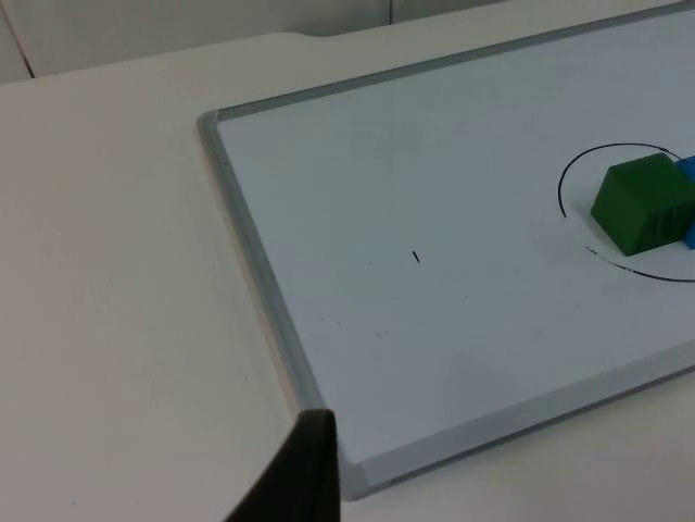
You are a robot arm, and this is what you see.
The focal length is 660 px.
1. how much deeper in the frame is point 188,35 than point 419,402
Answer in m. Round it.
0.29 metres.
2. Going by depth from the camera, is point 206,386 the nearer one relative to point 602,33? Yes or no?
Yes.
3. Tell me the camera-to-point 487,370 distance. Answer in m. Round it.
0.44 metres.
